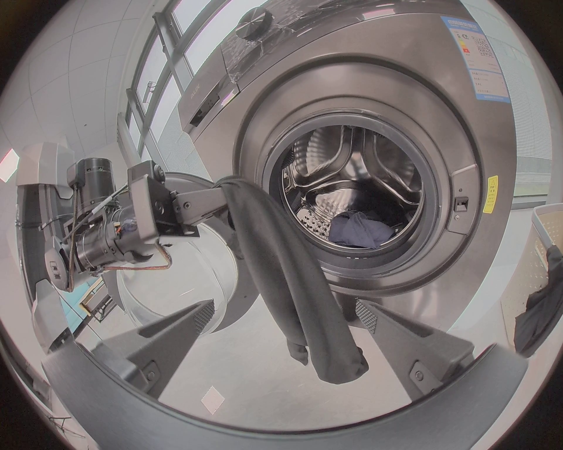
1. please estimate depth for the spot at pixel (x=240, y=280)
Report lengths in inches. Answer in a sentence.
The spot at pixel (x=240, y=280) is at a depth of 14.4 inches.
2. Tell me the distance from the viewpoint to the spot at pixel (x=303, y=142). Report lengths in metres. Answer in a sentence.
From where the picture was taken, the spot at pixel (x=303, y=142) is about 0.502 metres away.
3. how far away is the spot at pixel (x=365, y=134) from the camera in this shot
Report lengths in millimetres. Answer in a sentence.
The distance from the camera to the spot at pixel (x=365, y=134) is 366 millimetres.
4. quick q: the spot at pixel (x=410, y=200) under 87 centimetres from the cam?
yes
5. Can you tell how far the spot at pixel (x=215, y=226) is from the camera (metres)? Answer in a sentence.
Along the camera's viewing axis, the spot at pixel (x=215, y=226) is 0.311 metres out.
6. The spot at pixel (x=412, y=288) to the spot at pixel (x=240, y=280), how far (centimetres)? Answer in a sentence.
The distance of the spot at pixel (x=412, y=288) from the spot at pixel (x=240, y=280) is about 39.6 centimetres.
